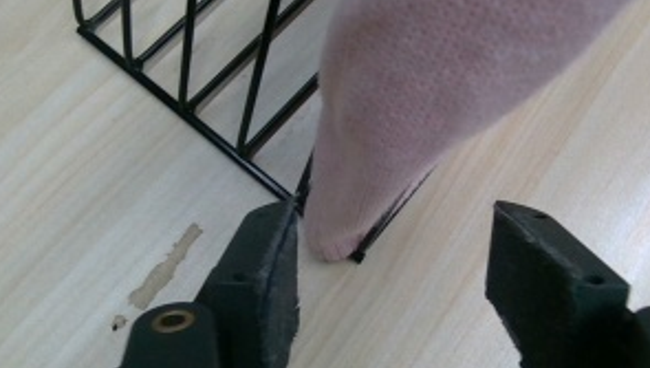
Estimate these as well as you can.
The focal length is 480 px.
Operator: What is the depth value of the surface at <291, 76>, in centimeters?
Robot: 21.8 cm
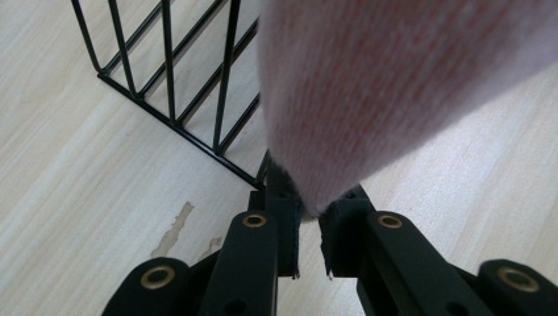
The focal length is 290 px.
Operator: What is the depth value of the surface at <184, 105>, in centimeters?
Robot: 18.7 cm
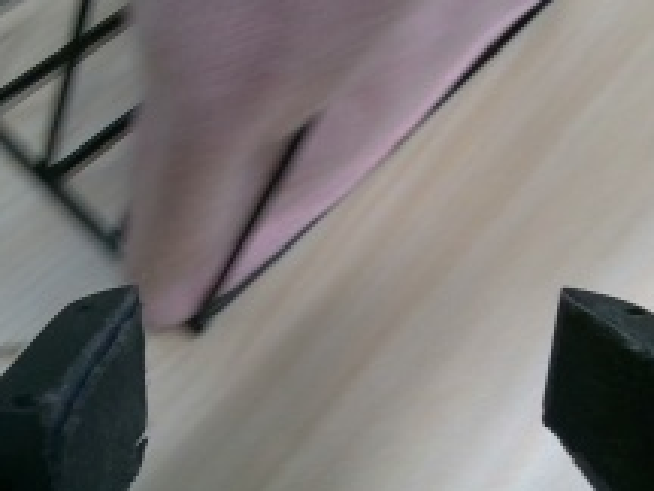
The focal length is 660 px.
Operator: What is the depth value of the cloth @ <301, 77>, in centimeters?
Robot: 9.7 cm
